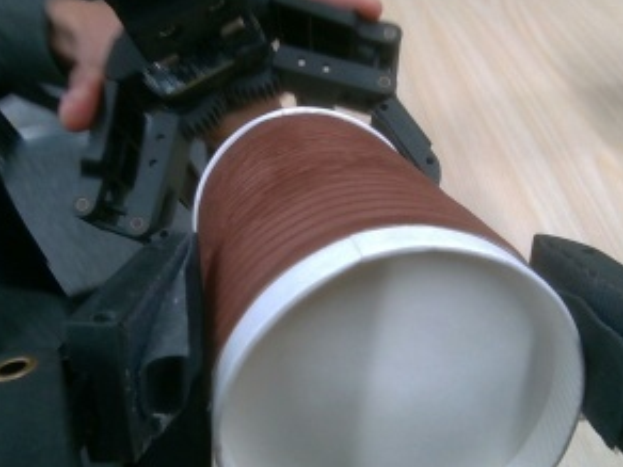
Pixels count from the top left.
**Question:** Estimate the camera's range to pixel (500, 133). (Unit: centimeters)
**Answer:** 31.0 centimeters

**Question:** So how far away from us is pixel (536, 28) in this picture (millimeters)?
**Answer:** 375 millimeters

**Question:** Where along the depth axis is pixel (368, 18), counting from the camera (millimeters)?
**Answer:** 190 millimeters

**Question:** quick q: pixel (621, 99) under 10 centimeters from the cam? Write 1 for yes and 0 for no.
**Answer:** 0

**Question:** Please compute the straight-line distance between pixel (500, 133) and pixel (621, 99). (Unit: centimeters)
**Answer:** 9.1 centimeters

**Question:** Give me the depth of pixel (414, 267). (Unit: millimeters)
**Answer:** 70 millimeters

